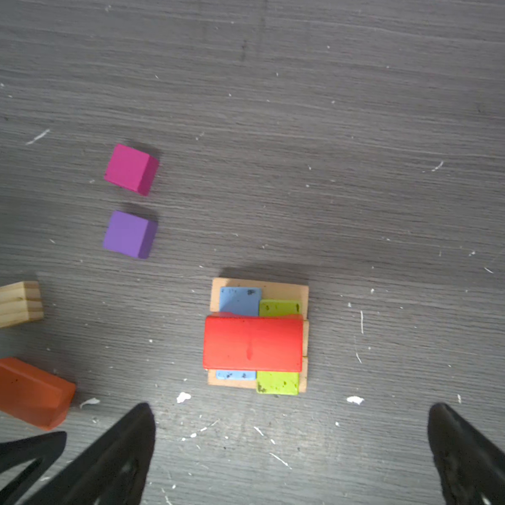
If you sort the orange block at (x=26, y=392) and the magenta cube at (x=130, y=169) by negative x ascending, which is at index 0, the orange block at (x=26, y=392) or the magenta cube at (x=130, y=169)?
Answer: the magenta cube
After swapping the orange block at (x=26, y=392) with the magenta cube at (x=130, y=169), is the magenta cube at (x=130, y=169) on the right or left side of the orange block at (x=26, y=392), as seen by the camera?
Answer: left
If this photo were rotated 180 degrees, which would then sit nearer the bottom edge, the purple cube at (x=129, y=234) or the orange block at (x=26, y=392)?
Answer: the purple cube
